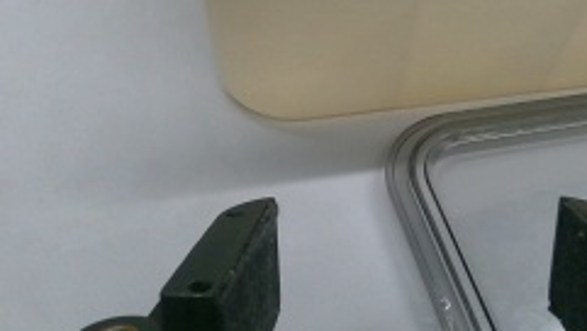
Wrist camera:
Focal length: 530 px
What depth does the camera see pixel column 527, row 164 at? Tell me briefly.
Close to 7 in.

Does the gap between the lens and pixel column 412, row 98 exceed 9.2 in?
no

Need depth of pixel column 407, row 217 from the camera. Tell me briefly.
I'd say 6 in.

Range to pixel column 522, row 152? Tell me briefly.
Around 7 in.

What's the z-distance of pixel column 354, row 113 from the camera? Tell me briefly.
Close to 7 in.

